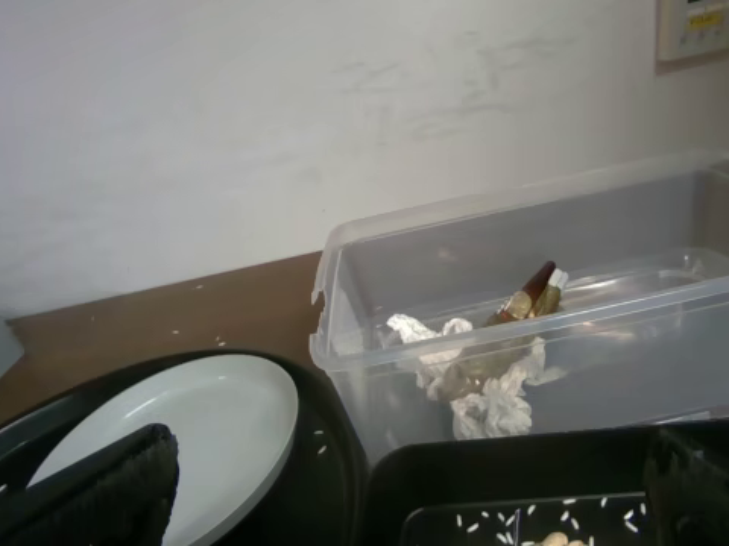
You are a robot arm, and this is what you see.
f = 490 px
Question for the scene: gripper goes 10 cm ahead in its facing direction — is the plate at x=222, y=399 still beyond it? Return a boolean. true
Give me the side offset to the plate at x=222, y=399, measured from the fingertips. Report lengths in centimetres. I'd say 15.1 cm left.
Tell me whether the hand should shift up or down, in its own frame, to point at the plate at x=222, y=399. Go down.
